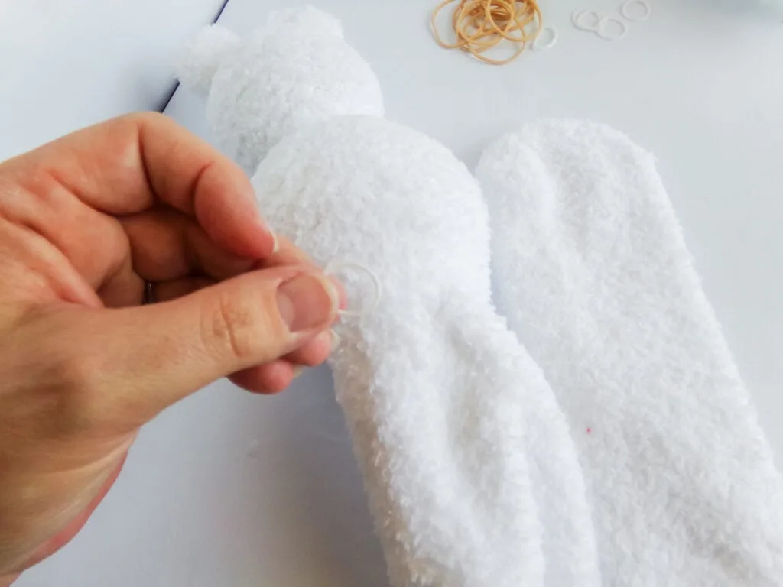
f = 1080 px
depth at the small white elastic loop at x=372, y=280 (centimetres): 25.9
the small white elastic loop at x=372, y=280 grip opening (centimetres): 1.4
